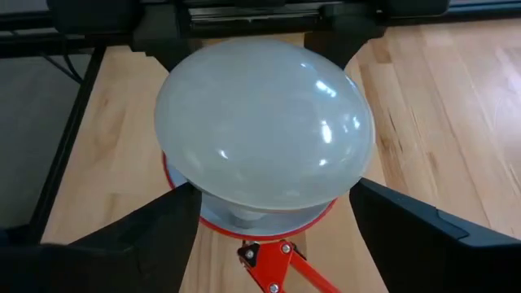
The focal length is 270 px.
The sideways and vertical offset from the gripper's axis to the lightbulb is 1 centimeter to the left and 3 centimeters up.
